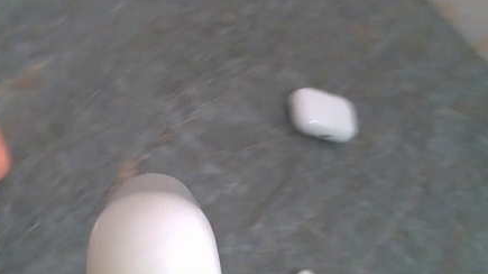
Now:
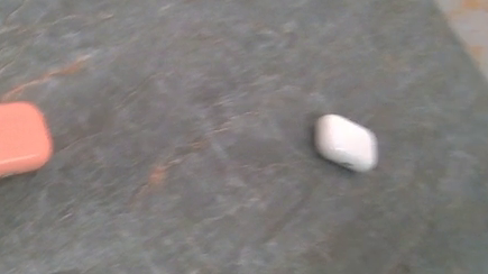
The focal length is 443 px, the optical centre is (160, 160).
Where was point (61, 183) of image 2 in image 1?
[25, 194]
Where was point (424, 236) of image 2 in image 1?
[419, 198]
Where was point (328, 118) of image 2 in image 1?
[301, 93]
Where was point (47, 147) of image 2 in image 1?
[5, 159]
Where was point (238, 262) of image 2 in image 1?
[224, 250]
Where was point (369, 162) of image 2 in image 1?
[350, 131]
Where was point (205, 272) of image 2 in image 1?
hidden
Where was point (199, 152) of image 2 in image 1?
[169, 144]
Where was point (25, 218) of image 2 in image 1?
out of view
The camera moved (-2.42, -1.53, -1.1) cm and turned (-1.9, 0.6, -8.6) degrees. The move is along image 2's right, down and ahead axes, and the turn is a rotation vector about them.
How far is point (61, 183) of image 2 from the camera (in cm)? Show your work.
In image 1: (25, 194)
Lens distortion: small
Corrected for the turn = (25, 194) rotated by (1.9, -0.6, 8.6) degrees = (18, 158)
Disparity in x = 18 − 61 = -43 px
Pixels from centre = 18 − 160 = -142 px
Depth = (focal length × move right − pixels from centre × move ahead) / disparity = (443 × (-2.42) − (-142) × (-1.1)) / (-43) = (-1072.06 − 156.2) / (-43) = -1228.26 / (-43) = 28.6 cm
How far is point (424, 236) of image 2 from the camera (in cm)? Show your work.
In image 1: (419, 198)
Lens distortion: small
Corrected for the turn = (419, 198) rotated by (1.9, -0.6, 8.6) degrees = (404, 221)
Disparity in x = 404 − 424 = -20 px
Pixels from centre = 404 − 160 = 244 px
Depth = (focal length × move right − pixels from centre × move ahead) / disparity = (443 × (-2.42) − 244 × (-1.1)) / (-20) = (-1072.06 − (-268.4)) / (-20) = -803.66 / (-20) = 40.2 cm
